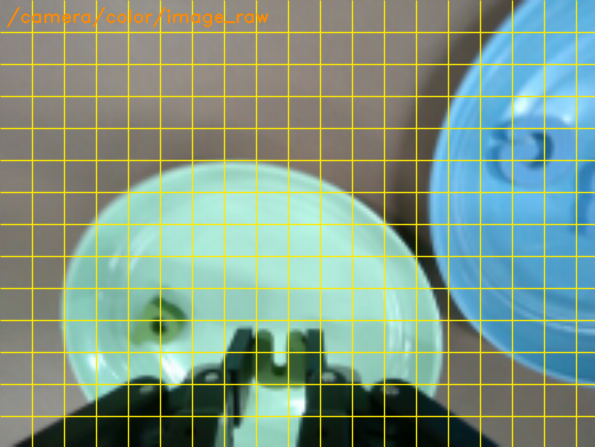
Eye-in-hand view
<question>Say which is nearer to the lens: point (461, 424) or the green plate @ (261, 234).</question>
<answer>Point (461, 424)</answer>
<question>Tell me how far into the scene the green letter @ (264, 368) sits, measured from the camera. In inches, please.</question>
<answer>Around 6.0 in</answer>
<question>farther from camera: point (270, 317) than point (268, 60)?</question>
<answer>Yes</answer>
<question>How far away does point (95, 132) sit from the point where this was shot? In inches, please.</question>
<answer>Around 7.4 in</answer>
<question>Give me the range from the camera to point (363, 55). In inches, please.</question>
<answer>Around 6.6 in</answer>
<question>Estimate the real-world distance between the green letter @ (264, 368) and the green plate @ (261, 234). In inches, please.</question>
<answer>Around 2.7 in</answer>
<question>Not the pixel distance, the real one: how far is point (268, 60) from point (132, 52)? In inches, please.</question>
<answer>Around 2.7 in</answer>
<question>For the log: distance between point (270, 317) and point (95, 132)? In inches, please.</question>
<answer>Around 5.4 in</answer>
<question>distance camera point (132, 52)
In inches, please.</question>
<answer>Around 6.9 in</answer>
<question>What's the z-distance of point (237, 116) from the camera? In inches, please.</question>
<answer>Around 7.1 in</answer>
